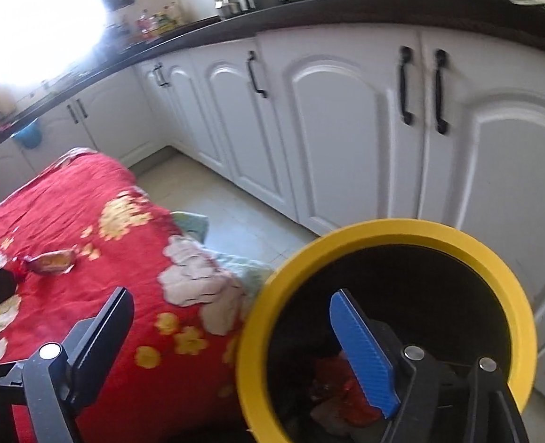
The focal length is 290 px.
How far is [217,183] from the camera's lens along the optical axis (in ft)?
4.555

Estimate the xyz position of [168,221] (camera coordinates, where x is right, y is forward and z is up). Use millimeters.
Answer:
(-113, 300, -1)

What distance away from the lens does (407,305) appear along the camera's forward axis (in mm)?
339

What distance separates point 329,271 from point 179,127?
4.308ft

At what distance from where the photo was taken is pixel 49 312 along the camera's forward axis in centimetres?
22.1

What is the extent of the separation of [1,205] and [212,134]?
0.820m

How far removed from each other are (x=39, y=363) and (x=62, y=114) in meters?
1.739

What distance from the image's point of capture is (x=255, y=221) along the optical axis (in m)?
1.125

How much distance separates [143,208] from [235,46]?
1.806ft

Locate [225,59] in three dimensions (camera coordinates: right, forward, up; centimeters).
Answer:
(-12.1, 71.6, 45.8)

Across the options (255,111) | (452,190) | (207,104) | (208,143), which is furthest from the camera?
(208,143)

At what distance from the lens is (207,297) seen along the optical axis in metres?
0.222

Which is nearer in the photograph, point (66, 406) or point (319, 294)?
point (66, 406)

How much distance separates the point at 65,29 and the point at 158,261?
2250 millimetres

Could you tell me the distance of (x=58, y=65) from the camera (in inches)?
55.99

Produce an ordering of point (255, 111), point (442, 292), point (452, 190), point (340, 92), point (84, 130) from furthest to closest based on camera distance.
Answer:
point (84, 130), point (255, 111), point (340, 92), point (452, 190), point (442, 292)

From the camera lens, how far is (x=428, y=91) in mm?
355

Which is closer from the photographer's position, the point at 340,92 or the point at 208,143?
the point at 340,92

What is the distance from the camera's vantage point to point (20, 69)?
4.085 ft

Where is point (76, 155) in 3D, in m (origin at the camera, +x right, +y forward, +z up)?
(-0.477, 0.579, 0.165)

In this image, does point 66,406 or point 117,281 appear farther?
point 117,281

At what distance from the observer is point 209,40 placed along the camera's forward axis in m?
0.691

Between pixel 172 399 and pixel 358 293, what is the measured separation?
0.813 ft
